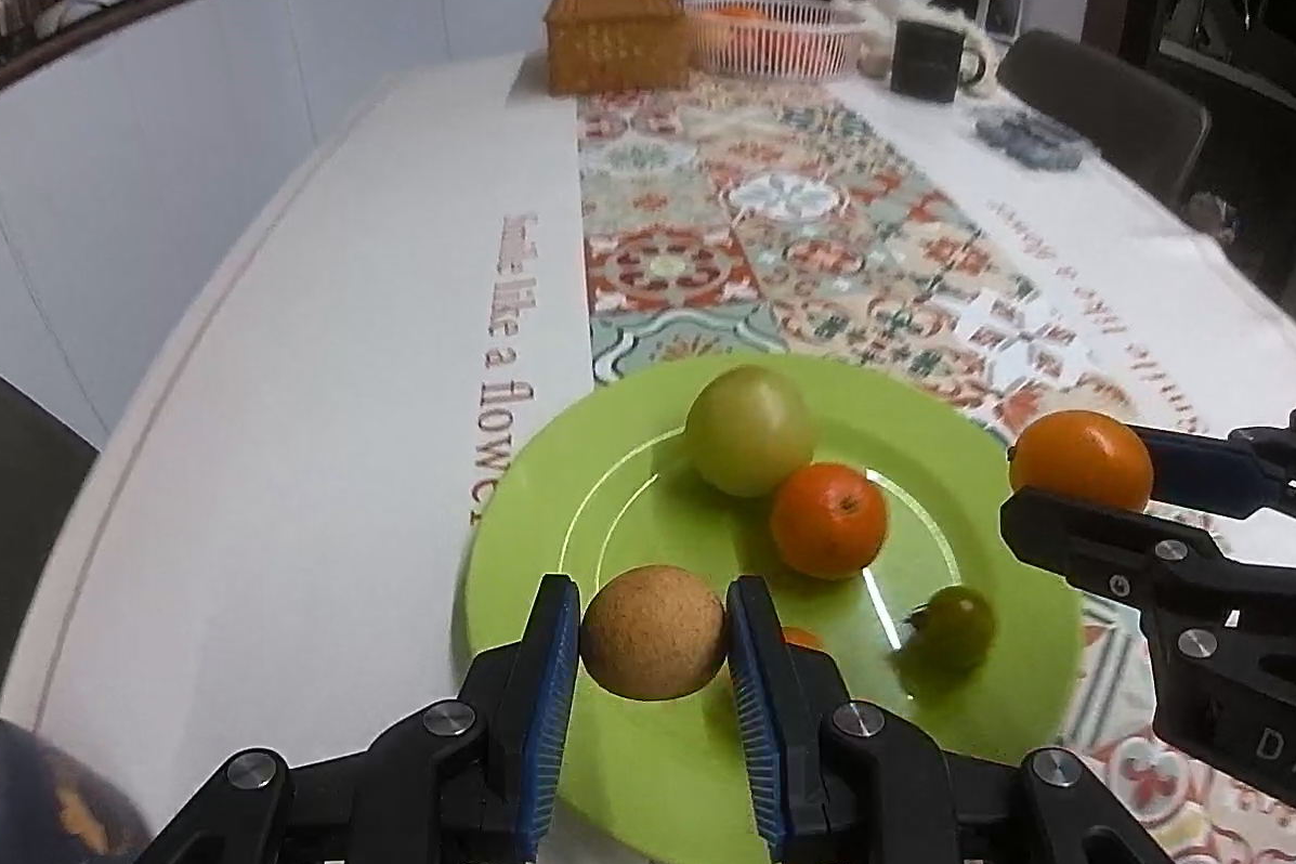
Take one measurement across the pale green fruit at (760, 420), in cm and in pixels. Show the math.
True span ≈ 5.0 cm
Opposite edges: (697, 475), (798, 388)
Span in the image = sqrt((798 - 697)^2 + (475 - 388)^2) = 133 px
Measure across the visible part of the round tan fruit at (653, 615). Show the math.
True span ≈ 2.4 cm
Opposite edges: (653, 564), (653, 702)
Span in the image = 702 - 564 = 138 px
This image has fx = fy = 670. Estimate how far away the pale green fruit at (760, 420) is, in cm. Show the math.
Distance = focal length * true span / span in the image = 670 * 5.0 / 133 = 25.2 cm
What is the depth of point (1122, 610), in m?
0.22
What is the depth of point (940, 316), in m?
0.36
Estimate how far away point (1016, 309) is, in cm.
36.7
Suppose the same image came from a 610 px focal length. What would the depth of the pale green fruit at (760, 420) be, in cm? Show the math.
Distance = focal length * true span / span in the image = 610 * 5.0 / 133 = 22.9 cm
